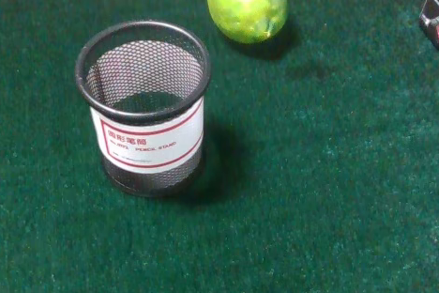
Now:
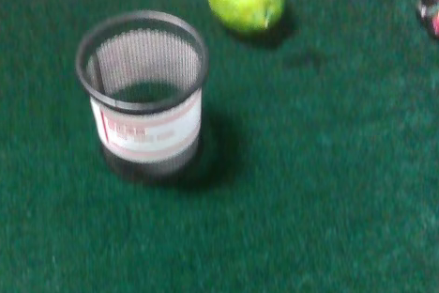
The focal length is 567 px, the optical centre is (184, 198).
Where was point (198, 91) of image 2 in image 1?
[200, 100]
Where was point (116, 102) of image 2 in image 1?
[117, 113]
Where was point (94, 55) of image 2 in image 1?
[95, 66]
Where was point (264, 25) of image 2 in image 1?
[267, 35]
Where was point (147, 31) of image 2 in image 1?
[148, 41]
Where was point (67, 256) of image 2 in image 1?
[66, 274]
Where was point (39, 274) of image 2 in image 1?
[38, 292]
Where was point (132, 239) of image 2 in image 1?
[134, 256]
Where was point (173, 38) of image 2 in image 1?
[174, 47]
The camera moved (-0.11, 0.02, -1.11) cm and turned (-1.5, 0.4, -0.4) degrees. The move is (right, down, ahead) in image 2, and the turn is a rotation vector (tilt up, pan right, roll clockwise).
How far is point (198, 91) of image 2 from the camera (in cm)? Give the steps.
In image 1: (200, 100)
Lens distortion: small
Corrected for the turn = (200, 100) rotated by (1.5, -0.4, 0.4) degrees = (197, 85)
Shift in y = 85 - 91 = -6 px, too small to triangulate
Depth by eye ≈ 38.0 cm
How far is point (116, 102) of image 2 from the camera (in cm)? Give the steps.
In image 1: (117, 113)
Lens distortion: small
Corrected for the turn = (117, 113) rotated by (1.5, -0.4, 0.4) degrees = (113, 97)
Shift in y = 97 - 102 = -5 px, too small to triangulate
Depth by eye ≈ 35.9 cm
